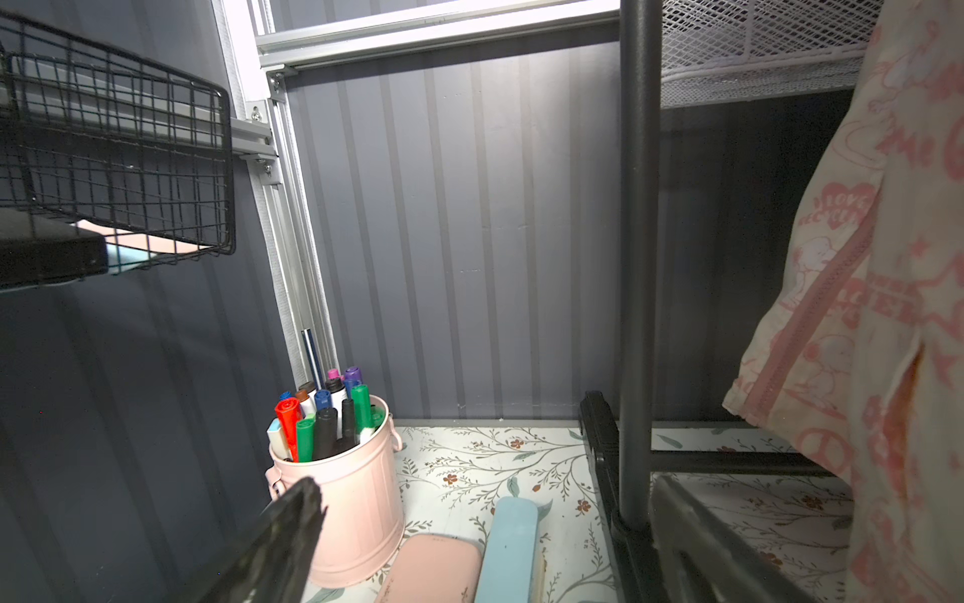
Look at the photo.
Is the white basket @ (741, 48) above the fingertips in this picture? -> Yes
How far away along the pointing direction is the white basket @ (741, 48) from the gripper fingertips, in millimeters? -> About 246 mm
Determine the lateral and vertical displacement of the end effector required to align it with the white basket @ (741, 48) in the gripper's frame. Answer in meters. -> Right 0.197 m / up 0.132 m
